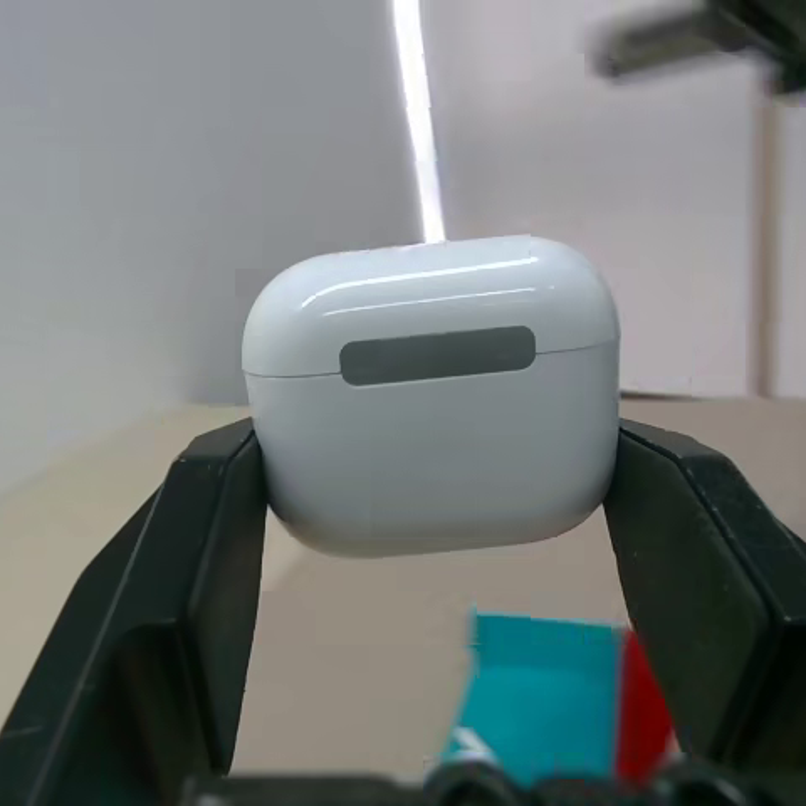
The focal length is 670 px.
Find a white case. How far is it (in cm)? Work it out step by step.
Position in the image: (434, 382)
Edge pixels: (253, 415), (617, 379)
Size in the image = √((617 − 253)² + (415 − 379)²) = 366 px
Real size ≈ 4.8 cm
Depth = focal length × real size / size in the image = 670 × 4.8 / 366 = 8.8 cm
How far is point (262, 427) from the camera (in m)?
0.087
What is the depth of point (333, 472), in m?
0.086
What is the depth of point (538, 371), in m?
0.083
